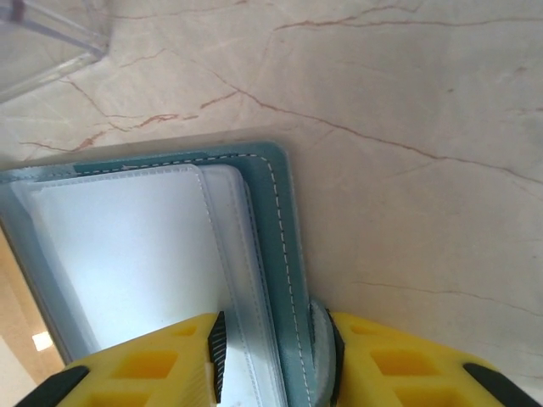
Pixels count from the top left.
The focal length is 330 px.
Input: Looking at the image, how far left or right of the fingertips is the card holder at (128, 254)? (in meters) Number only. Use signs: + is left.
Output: +0.041
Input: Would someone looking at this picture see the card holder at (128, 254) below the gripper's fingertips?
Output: no
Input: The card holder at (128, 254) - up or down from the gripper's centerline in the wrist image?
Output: up
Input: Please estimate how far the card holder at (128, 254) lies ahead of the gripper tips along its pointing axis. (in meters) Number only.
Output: 0.011
